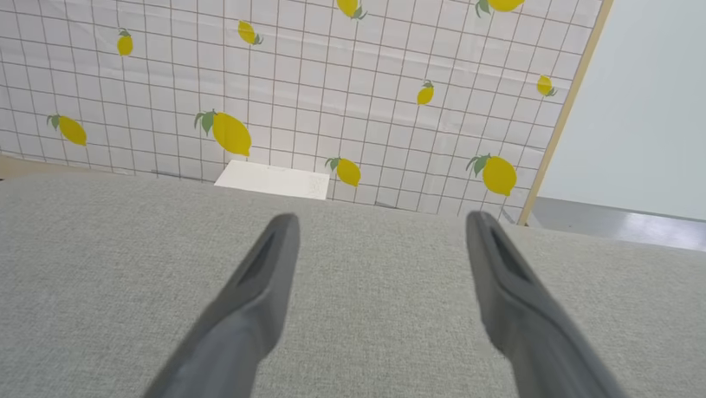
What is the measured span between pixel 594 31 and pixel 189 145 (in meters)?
0.84

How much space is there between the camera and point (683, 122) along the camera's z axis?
3.386ft

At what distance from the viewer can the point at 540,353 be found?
0.07 metres

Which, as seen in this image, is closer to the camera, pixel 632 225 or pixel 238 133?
pixel 238 133

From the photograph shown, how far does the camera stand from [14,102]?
2.846 ft

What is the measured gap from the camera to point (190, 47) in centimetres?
80.3

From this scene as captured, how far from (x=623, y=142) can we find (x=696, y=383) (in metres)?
0.97

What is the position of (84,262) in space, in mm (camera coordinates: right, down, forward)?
(-185, 43, 293)

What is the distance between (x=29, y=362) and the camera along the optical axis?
8.76 inches

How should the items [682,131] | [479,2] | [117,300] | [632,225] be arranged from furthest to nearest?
[632,225] > [682,131] > [479,2] > [117,300]

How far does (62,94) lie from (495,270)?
101.4cm

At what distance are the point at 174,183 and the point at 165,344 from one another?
21.7cm

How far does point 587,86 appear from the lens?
3.264ft

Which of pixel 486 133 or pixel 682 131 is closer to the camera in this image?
pixel 486 133

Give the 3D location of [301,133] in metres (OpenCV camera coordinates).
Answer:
(-0.108, -0.140, 0.883)

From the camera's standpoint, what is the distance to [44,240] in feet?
1.02

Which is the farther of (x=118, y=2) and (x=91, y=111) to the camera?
(x=91, y=111)

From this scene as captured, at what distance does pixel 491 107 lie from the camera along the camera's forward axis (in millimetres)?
844

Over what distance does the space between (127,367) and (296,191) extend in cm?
62.8

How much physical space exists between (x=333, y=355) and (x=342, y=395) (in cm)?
2.7

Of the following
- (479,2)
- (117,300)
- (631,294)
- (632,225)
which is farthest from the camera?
(632,225)

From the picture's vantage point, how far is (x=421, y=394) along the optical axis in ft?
0.76

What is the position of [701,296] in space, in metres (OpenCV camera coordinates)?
(0.309, 0.087, 0.358)
